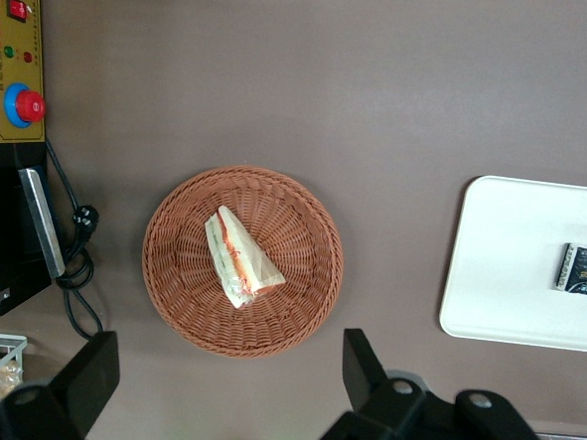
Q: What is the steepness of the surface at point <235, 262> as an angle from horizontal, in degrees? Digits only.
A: 45
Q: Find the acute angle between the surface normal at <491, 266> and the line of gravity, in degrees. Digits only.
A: 1
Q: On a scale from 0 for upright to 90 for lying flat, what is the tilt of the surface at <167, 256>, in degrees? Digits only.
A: 33
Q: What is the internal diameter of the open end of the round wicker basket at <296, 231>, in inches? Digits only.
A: 10.7
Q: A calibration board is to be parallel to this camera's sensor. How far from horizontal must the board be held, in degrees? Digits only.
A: 13
